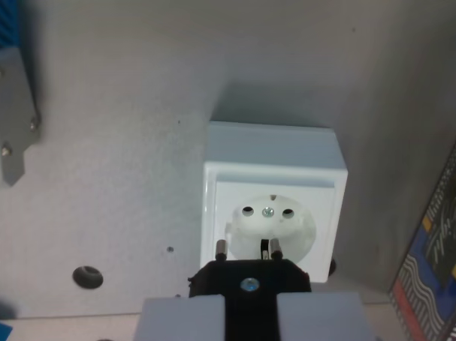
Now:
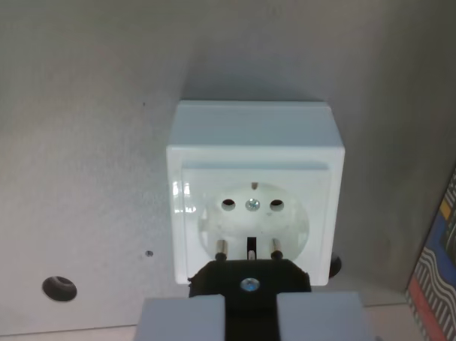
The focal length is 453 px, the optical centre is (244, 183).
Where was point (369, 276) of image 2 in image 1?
[360, 278]
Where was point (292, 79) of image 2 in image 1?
[305, 108]
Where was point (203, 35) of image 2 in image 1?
[233, 69]
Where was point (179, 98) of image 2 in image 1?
[210, 119]
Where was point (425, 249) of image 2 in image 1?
[408, 256]
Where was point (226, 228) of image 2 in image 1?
[244, 231]
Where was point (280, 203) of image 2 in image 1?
[291, 212]
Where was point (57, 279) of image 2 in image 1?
[85, 269]
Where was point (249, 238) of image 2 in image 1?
[262, 240]
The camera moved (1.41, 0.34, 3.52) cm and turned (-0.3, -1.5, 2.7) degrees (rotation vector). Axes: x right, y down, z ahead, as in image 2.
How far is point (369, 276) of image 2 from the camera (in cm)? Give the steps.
Match in image 1: (360, 278)
Lens distortion: small
Corrected for the turn = (360, 278) rotated by (0.3, 1.5, -2.7) degrees = (377, 270)
Parallax in x = 377 - 369 = 8 px, too small to triangulate
Depth by eye ≈ 23.7 cm
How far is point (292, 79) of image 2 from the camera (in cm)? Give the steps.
Match in image 1: (305, 108)
Lens distortion: small
Corrected for the turn = (305, 108) rotated by (0.3, 1.5, -2.7) degrees = (313, 102)
Parallax in y = 102 - 79 = 23 px
Pixels from centre = 102 - 183 = -81 px
Depth = (focal length · move down - pixels from centre · move ahead) / parallax = (453 · 0.34 - (-81) · 3.52) / 23 = (154.02 - (-285.12)) / 23 = 439.14 / 23 = 19.1 cm
